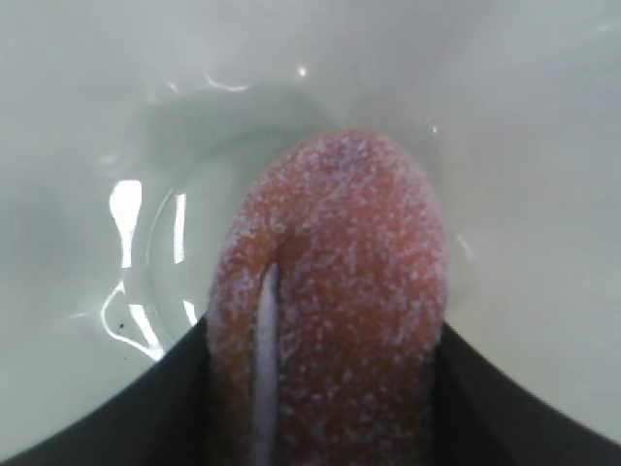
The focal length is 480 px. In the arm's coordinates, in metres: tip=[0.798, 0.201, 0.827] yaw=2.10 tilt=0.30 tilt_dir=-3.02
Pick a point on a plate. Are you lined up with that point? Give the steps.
Plate: at (117, 116)
Spot straight below the gripper: (320, 343)
Offset right in the image ≈ -0.054 m
Offset up in the image ≈ 0.058 m
Image right, in the arm's axes = (cos(yaw), sin(yaw)) = (cos(2.10), sin(2.10)) = (-0.505, 0.863)
Image up, in the arm's axes = (-sin(yaw), cos(yaw)) = (-0.863, -0.505)
Move = offset right × image right + offset up × image up = -0.054 × (-0.505, 0.863) + 0.058 × (-0.863, -0.505) = (-0.023, -0.076) m
Goal = tip + move = (0.798, 0.201) + (-0.023, -0.076) = (0.775, 0.125) m
Distance to move = √((-0.023)² + (-0.076)²) = 0.079 m
Lined up (within 0.02 m)? 0.079 ≥ 0.02, so no
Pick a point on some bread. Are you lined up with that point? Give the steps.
Bread: at (340, 282)
Spot straight below the gripper: (320, 343)
Offset right in the image ≈ 0.000 m
Offset up in the image ≈ 0.022 m
Image right, in the arm's axes = (cos(yaw), sin(yaw)) = (cos(2.10), sin(2.10)) = (-0.505, 0.863)
Image up, in the arm's axes = (-sin(yaw), cos(yaw)) = (-0.863, -0.505)
Move = offset right × image right + offset up × image up = 0.000 × (-0.505, 0.863) + 0.022 × (-0.863, -0.505) = (-0.019, -0.011) m
Goal = tip + move = (0.798, 0.201) + (-0.019, -0.011) = (0.779, 0.190) m
Distance to move = √((-0.019)² + (-0.011)²) = 0.022 m
Lined up (within 0.02 m)? 0.022 ≥ 0.02, so no
